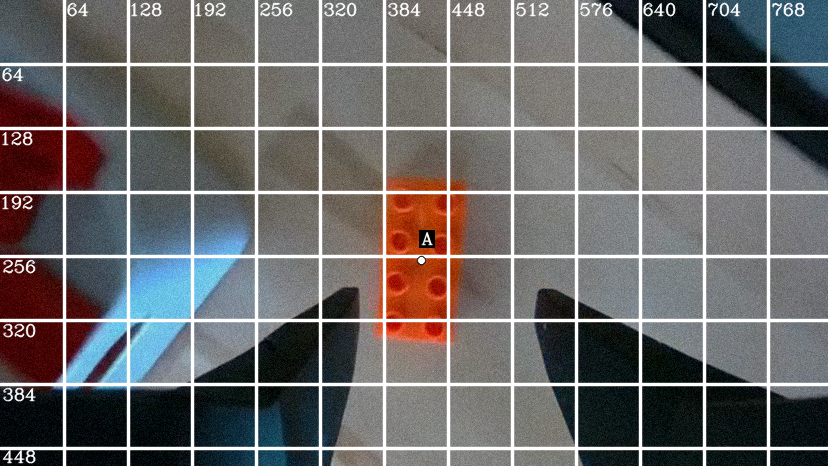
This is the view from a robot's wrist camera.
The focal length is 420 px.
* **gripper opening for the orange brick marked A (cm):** 3.1
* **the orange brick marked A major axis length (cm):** 6.4
